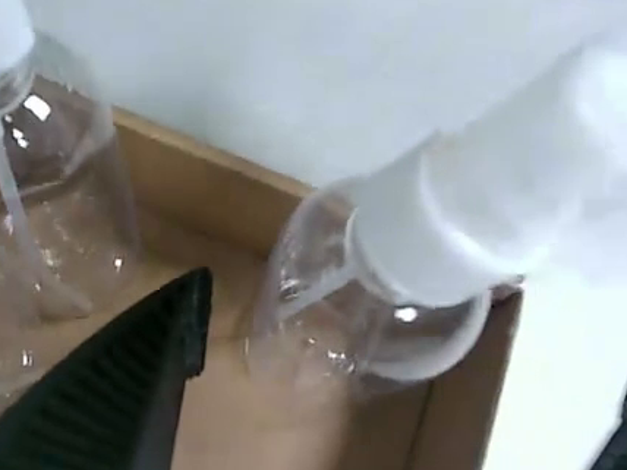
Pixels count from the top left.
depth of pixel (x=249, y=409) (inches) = 7.6
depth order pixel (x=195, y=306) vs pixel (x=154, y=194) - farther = pixel (x=154, y=194)
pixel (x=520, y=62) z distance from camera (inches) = 10.4
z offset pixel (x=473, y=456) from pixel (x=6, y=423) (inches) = 2.7
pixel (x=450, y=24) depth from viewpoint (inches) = 10.5
